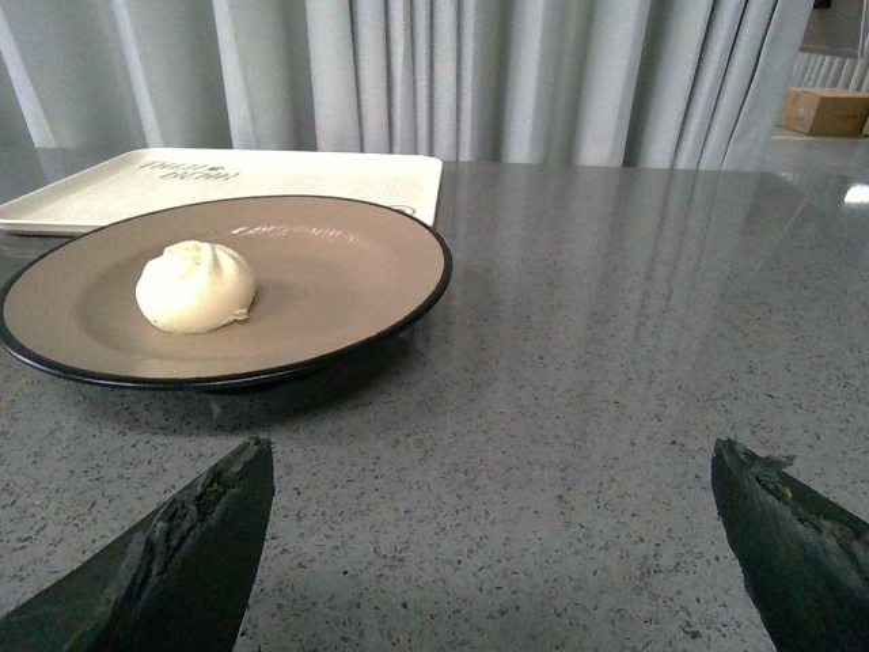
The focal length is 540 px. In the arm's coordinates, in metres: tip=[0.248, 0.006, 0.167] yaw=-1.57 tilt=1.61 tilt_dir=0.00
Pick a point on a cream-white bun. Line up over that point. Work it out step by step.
Cream-white bun: at (197, 285)
Spot straight below the gripper: below the image
Offset right in the image ≈ -0.124 m
Offset up in the image ≈ 0.164 m
Image right, in the arm's axes = (cos(yaw), sin(yaw)) = (cos(-1.57), sin(-1.57)) = (0.001, -1.000)
Image up, in the arm's axes = (-sin(yaw), cos(yaw)) = (1.000, 0.001)
Move = offset right × image right + offset up × image up = -0.124 × (0.001, -1.000) + 0.164 × (1.000, 0.001) = (0.164, 0.124) m
New position = tip + move = (0.248, 0.006) + (0.164, 0.124) = (0.412, 0.130) m
Length of the move = √(0.164² + 0.124²) = 0.206 m
Lined up before moving (within 0.02 m)? 0.206 ≥ 0.02, so no
